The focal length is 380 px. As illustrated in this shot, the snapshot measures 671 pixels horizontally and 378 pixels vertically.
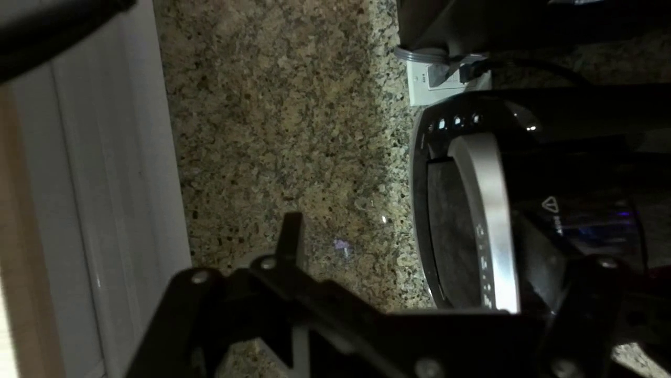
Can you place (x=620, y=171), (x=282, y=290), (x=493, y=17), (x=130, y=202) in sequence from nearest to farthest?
(x=282, y=290), (x=620, y=171), (x=493, y=17), (x=130, y=202)

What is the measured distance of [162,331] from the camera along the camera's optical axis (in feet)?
0.286

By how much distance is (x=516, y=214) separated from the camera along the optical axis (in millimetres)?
170

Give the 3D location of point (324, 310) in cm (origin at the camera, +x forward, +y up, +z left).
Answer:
(8.8, -2.8, 0.3)

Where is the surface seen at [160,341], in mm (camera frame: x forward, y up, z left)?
(84, -33, 39)

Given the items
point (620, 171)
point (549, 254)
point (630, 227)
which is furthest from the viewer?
point (620, 171)

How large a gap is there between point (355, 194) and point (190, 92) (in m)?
0.248

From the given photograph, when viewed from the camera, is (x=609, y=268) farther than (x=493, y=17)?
No

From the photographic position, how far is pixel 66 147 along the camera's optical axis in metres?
0.342

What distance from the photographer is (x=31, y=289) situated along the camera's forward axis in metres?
0.226

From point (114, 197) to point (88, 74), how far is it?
0.125 metres

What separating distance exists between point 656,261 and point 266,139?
0.414 meters

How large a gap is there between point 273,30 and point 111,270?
335 mm

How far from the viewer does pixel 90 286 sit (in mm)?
358

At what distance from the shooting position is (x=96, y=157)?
0.382 m

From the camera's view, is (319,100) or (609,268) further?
(319,100)

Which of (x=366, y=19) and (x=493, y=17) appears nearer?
(x=493, y=17)

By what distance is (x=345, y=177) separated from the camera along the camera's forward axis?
20.13 inches

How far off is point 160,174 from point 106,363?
0.217m

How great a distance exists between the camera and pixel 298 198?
1.667ft

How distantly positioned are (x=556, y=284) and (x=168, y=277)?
458 millimetres

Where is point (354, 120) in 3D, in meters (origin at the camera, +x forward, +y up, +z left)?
(0.507, 0.091, -0.021)

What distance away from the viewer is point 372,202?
0.517 metres
